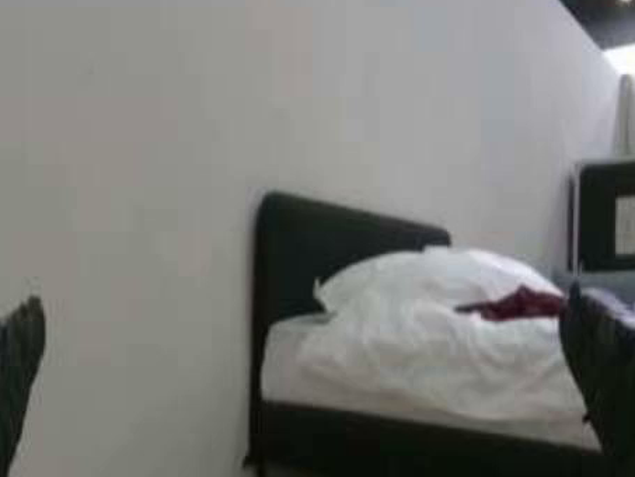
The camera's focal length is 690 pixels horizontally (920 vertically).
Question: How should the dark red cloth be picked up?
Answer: Pinch a raised fold of the cloth gently and lift it slowly so it doesn't drag the white bedding along.

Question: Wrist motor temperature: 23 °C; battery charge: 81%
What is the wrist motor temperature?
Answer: The wrist motor temperature is 23 °C.

Question: In terms of depth, which comes first from the camera: the bed near (471, 376) or point (505, 126)?
Answer: bed near (471, 376)

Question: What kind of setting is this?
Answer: It is an indoor space that looks like a bedroom, with a plain pale wall.

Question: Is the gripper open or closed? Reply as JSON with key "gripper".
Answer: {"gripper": "open"}

